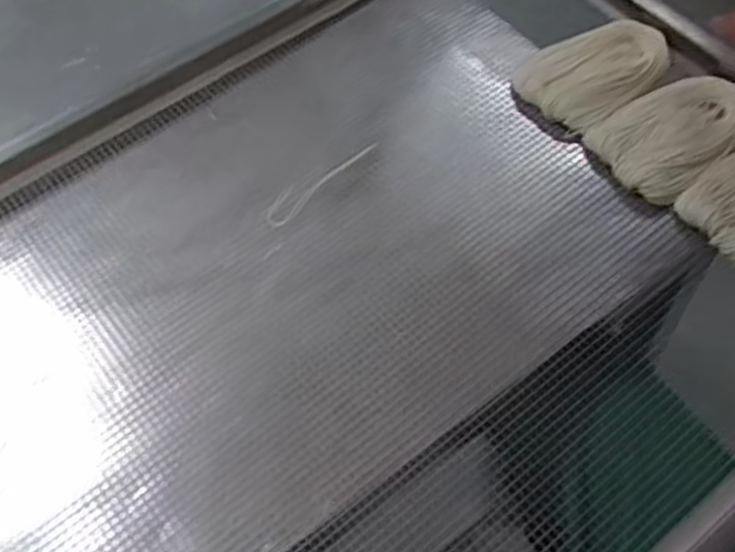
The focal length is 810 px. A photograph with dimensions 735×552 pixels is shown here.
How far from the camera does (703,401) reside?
1410mm

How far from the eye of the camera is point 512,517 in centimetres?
53.6

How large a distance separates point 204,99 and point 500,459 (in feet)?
1.357

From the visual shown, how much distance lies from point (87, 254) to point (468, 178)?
321mm

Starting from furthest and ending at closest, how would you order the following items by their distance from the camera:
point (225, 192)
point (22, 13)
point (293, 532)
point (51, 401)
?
point (22, 13)
point (225, 192)
point (51, 401)
point (293, 532)

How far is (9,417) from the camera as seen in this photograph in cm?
59.8

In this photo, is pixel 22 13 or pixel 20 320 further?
pixel 22 13

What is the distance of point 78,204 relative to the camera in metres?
0.692

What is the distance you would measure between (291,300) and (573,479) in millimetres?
248

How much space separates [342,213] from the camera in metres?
0.673

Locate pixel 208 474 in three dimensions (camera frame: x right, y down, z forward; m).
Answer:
(-0.109, 0.137, 0.558)

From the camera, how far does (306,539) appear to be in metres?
0.531

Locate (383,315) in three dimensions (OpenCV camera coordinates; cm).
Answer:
(1.2, 3.1, 62.7)

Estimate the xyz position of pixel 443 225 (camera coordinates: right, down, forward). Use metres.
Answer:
(0.063, -0.041, 0.669)

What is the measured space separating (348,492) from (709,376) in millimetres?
1031

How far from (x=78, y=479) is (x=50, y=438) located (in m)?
0.041

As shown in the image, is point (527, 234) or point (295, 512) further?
point (527, 234)

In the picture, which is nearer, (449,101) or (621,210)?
(621,210)

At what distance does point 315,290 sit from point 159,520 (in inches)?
8.04

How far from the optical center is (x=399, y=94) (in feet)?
2.468

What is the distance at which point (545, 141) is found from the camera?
0.700 meters

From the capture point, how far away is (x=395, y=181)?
2.257 ft

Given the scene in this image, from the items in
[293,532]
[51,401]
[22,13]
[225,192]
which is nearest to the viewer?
[293,532]
